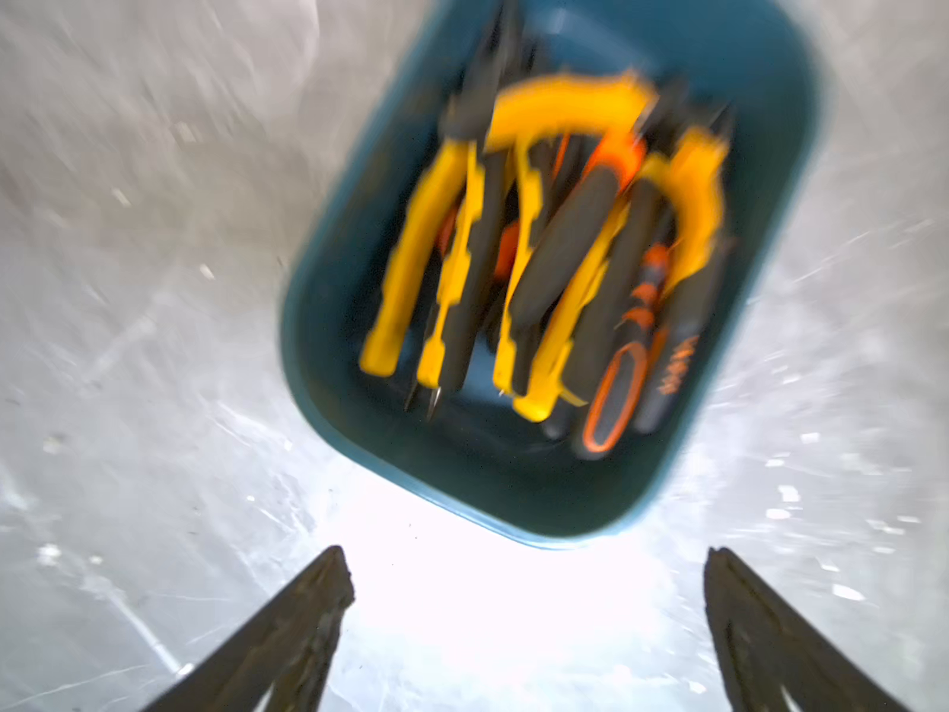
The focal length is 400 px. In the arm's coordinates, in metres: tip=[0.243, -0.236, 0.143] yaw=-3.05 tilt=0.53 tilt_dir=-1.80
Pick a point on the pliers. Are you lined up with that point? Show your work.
Pliers: pixel (558, 247)
Going straight down, the gripper lands at: (479, 451)
Offset right in the image ~ 0.025 m
Offset up in the image ~ 0.088 m
Image right, in the arm's axes = (cos(yaw), sin(yaw)) = (cos(-3.05), sin(-3.05)) = (-0.996, -0.091)
Image up, in the arm's axes = (-sin(yaw), cos(yaw)) = (0.091, -0.996)
Move = offset right * image right + offset up * image up = 0.025 * (-0.996, -0.091) + 0.088 * (0.091, -0.996) = (-0.017, -0.090) m
Target = tip + move = (0.243, -0.236) + (-0.017, -0.090) = (0.226, -0.326) m
Length of the move = sqrt((-0.017)**2 + (-0.090)**2) = 0.092 m
Lined up (within 0.02 m)? 0.092 >= 0.02, so no
